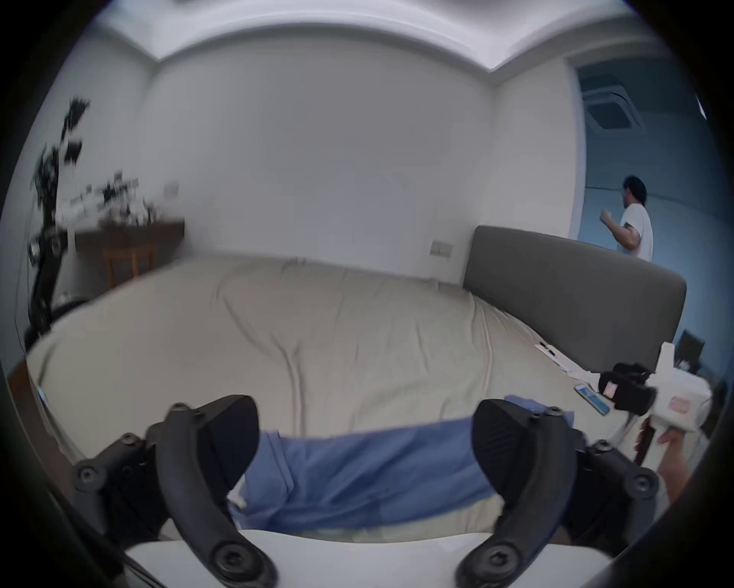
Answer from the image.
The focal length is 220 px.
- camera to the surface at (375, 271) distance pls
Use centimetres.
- about 155.8 cm
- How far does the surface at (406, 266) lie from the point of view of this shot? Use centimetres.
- about 157.6 cm
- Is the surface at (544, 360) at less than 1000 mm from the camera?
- yes
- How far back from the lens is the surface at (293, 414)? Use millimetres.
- about 357 mm
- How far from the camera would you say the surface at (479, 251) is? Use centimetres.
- about 141.2 cm
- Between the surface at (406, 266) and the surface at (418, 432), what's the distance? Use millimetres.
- about 1326 mm
